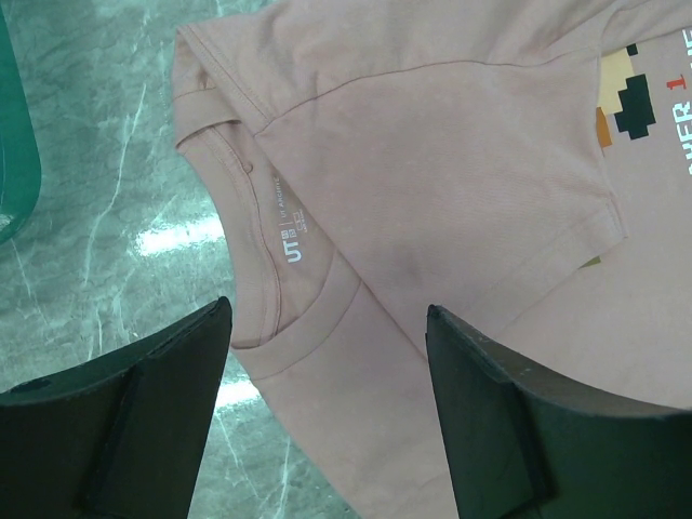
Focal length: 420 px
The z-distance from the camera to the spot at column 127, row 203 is 26.6 cm.
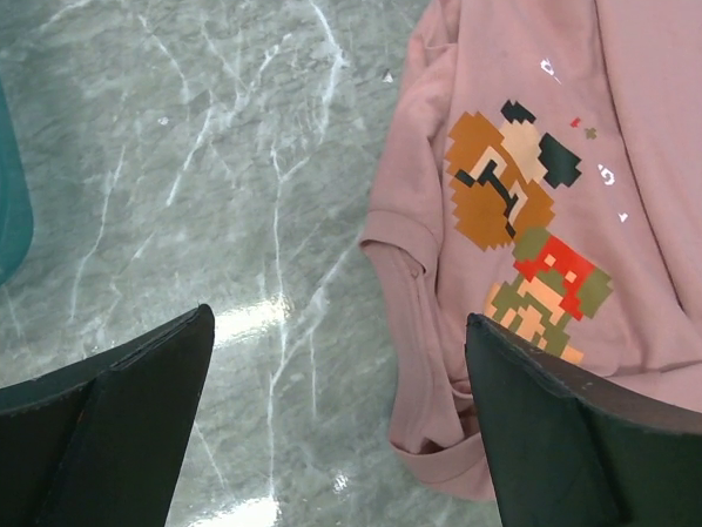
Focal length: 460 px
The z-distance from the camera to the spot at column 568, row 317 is 33.8 cm.
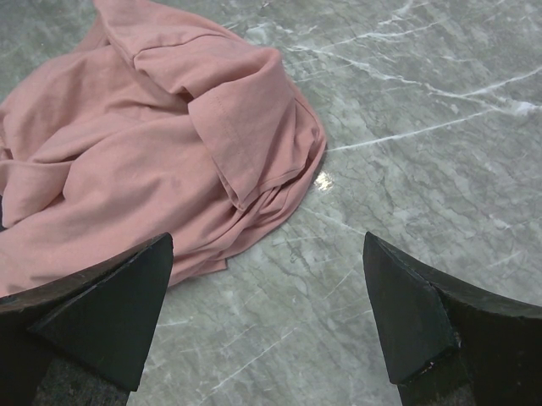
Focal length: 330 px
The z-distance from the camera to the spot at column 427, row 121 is 29.3 cm.
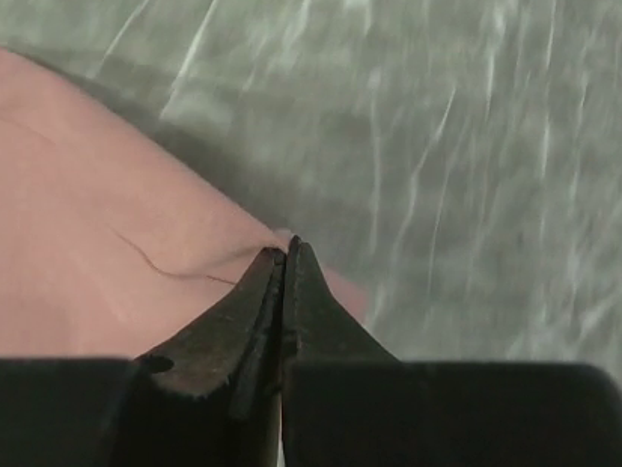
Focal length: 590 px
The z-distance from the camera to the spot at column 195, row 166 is 20.1 cm.
